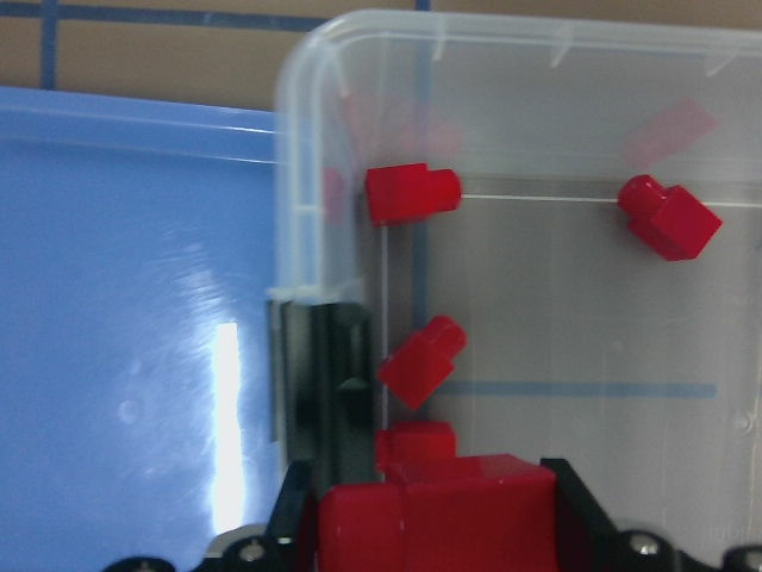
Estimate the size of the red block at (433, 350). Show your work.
Real size ~ 5.4 cm
Endpoints: (393, 392), (458, 326)
Apparent size = sqrt((458 - 393)**2 + (392 - 326)**2) = 93 px
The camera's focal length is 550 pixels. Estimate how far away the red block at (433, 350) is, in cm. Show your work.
Depth = focal length * real size / apparent size = 550 * 5.4 / 93 = 31.9 cm
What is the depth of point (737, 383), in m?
0.350
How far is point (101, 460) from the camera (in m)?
0.349
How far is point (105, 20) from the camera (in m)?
0.352
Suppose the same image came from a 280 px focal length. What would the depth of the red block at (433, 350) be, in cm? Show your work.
Depth = focal length * real size / apparent size = 280 * 5.4 / 93 = 16.3 cm
